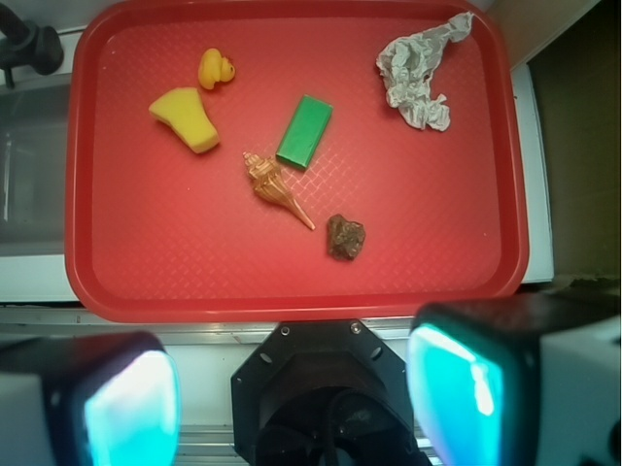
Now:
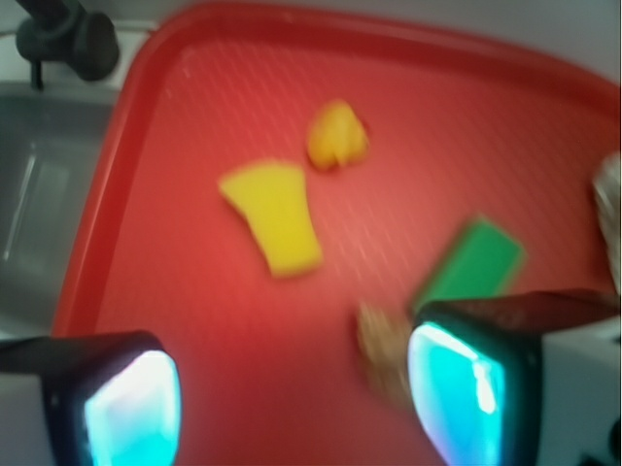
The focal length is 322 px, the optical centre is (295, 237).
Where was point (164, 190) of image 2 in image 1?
[116, 126]
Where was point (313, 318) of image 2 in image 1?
[223, 177]
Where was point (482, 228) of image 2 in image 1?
[305, 100]
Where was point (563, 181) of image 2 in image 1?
[355, 65]
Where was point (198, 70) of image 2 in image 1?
[121, 48]
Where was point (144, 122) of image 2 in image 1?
[93, 88]
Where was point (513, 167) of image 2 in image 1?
[323, 64]
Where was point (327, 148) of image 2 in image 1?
[209, 76]
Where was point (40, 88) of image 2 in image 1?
[12, 86]
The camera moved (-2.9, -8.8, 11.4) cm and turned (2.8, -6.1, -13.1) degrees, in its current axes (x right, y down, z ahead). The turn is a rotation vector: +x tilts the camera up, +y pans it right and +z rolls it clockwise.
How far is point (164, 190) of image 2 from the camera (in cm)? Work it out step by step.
Match in image 1: (116, 126)
Lens distortion: too large to triangulate
Depth: about 18.1 cm
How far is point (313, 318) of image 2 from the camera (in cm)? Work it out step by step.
Match in image 1: (223, 177)
Lens distortion: small
Without the rotation = (223, 177) rotated by (-2.8, 6.1, 13.1) degrees = (272, 183)
Parallax in y = 183 - 318 = -135 px
Pixels from centre = 183 - 237 = -54 px
Depth = (focal length * move down - pixels from centre * move ahead) / parallax = (322 * (-8.8) - (-54) * 11.4) / (-135) = (-2833.6 - (-615.6)) / (-135) = -2218 / (-135) = 16.4 cm
